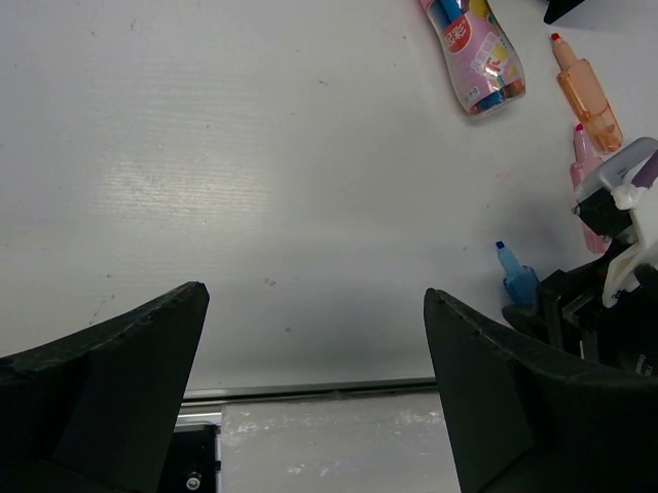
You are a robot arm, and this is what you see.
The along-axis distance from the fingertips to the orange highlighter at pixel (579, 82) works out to 24.4 cm.
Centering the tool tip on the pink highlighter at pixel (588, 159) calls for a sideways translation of 22.9 cm right.
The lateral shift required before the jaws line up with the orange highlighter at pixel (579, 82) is 21.5 cm right.
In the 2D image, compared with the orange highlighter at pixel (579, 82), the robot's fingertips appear lower.
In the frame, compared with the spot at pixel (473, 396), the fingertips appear higher.
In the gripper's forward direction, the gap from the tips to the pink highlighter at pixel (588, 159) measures 20.0 cm.
